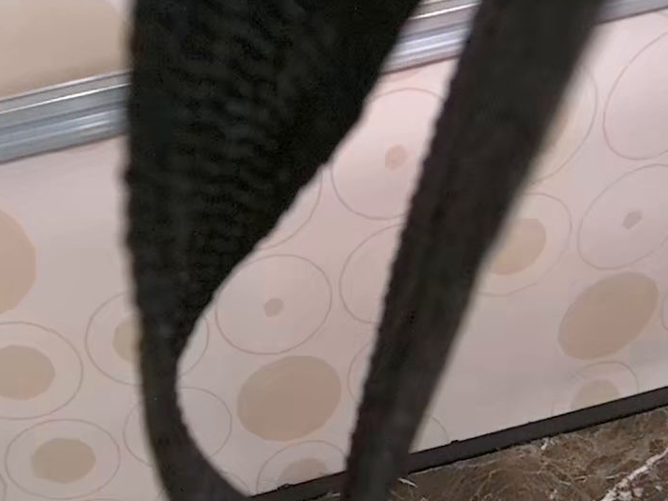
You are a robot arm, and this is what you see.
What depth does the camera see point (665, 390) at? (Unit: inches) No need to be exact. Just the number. 29
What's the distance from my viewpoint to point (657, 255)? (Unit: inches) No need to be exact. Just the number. 25
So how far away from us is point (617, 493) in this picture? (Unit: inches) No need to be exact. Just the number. 25
